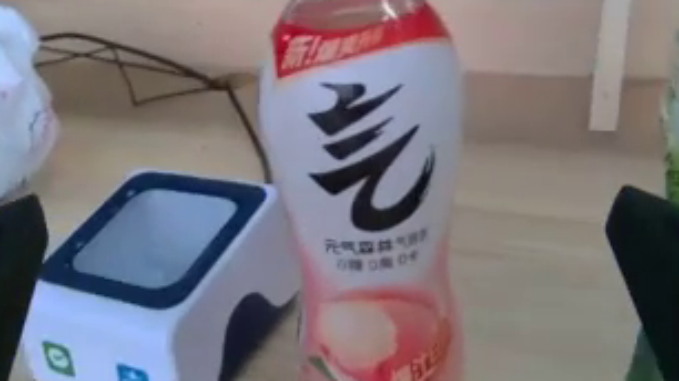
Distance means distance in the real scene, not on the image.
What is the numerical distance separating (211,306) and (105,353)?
5.0cm

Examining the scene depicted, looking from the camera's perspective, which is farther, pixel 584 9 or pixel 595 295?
pixel 584 9

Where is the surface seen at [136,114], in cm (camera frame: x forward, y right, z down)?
(65.5, -18.6, -7.0)

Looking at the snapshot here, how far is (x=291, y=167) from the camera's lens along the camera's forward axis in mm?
229

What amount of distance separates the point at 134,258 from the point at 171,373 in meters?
0.06

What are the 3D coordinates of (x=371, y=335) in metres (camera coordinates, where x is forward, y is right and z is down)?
(0.255, 0.011, 0.052)

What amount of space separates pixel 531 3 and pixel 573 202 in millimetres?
227

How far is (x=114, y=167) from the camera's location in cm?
56.7

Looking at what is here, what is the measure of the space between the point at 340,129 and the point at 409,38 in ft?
0.11

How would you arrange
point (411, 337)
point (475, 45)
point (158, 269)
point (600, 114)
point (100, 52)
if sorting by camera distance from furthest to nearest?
point (100, 52) → point (475, 45) → point (600, 114) → point (158, 269) → point (411, 337)

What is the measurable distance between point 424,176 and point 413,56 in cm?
3.7

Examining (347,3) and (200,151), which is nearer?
(347,3)

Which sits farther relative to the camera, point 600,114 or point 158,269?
point 600,114

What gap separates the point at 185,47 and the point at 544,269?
493 mm

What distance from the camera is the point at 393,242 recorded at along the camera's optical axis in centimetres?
23.7

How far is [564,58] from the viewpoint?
0.62m

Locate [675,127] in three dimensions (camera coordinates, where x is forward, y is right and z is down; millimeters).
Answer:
(195, 86, -16)

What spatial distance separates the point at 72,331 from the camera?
306mm

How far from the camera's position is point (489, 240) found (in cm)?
41.9

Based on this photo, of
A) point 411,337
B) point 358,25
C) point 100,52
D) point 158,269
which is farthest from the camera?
point 100,52

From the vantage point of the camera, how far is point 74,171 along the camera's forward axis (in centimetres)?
56.7

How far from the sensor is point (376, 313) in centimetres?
25.1

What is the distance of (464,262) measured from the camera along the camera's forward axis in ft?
1.32
